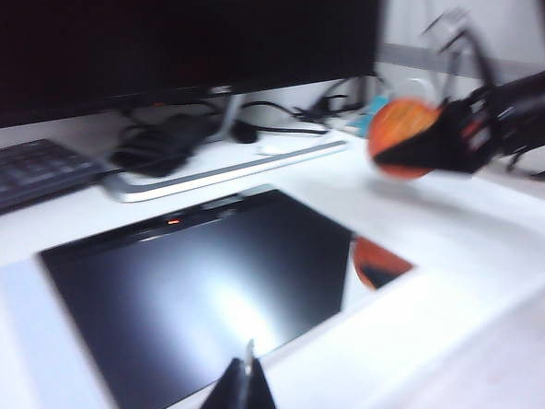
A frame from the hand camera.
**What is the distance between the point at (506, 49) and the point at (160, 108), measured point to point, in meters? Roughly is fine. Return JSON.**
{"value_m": 0.54}

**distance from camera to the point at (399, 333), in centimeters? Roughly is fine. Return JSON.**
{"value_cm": 27}

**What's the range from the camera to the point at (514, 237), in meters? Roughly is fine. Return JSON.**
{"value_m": 0.37}

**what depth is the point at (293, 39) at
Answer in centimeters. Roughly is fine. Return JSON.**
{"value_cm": 52}

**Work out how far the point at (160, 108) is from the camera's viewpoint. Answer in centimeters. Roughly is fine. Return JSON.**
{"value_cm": 59}

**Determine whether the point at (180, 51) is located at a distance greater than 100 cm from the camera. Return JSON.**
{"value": false}

